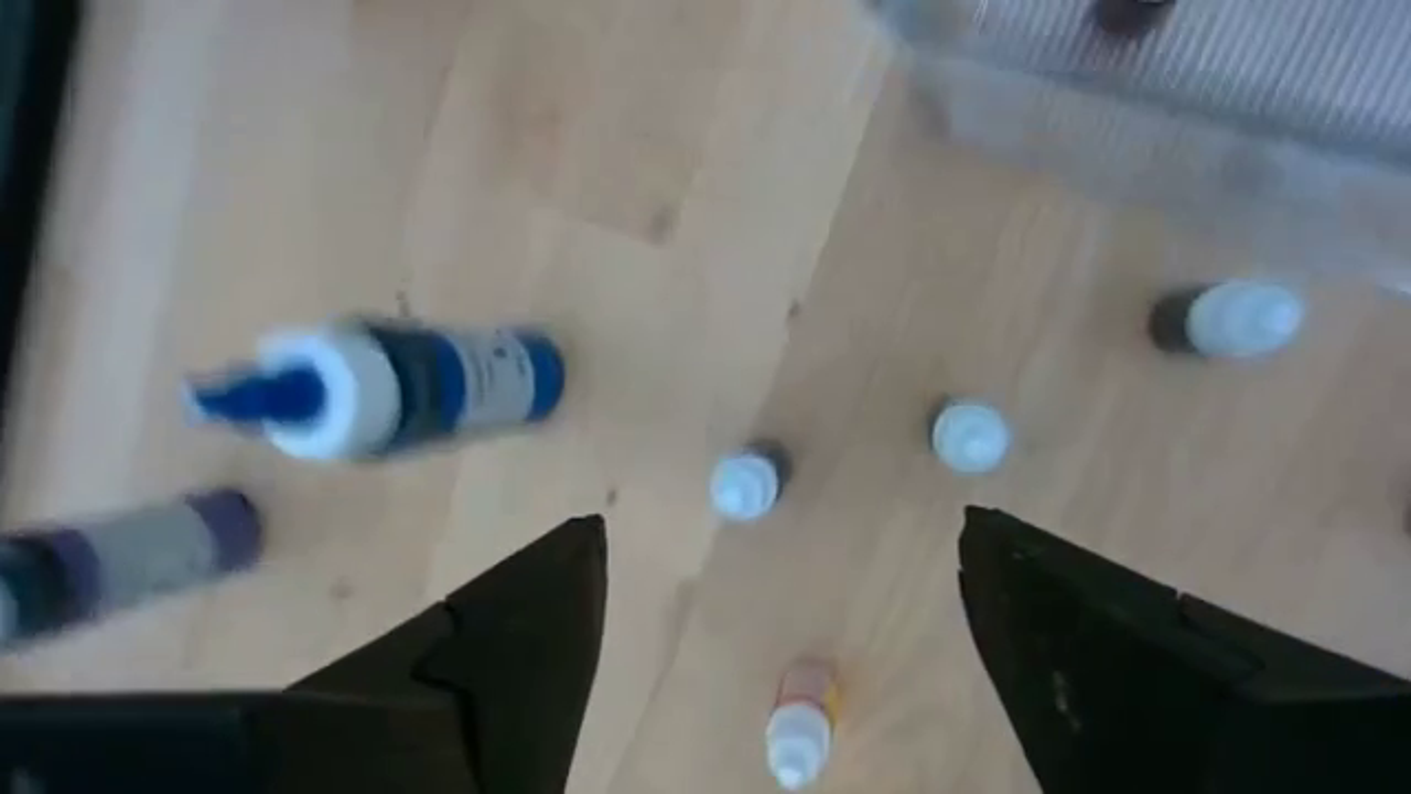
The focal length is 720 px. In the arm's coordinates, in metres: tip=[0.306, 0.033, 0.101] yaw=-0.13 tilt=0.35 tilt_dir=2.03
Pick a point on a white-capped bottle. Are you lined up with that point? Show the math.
White-capped bottle: at (746, 484)
Going straight down, the gripper lands at: (819, 443)
Offset right in the image ≈ -0.019 m
Offset up in the image ≈ -0.009 m
Image right, in the arm's axes = (cos(yaw), sin(yaw)) = (cos(-0.13), sin(-0.13)) = (0.992, -0.130)
Image up, in the arm's axes = (-sin(yaw), cos(yaw)) = (0.130, 0.992)
Move = offset right · image right + offset up · image up = -0.019 · (0.992, -0.130) + (-0.009) · (0.130, 0.992) = (-0.020, -0.006) m
Target = tip + move = (0.306, 0.033) + (-0.020, -0.006) = (0.286, 0.027) m
Distance to move = √((-0.020)² + (-0.006)²) = 0.021 m
Lined up (within 0.02 m)? 0.021 ≥ 0.02, so no
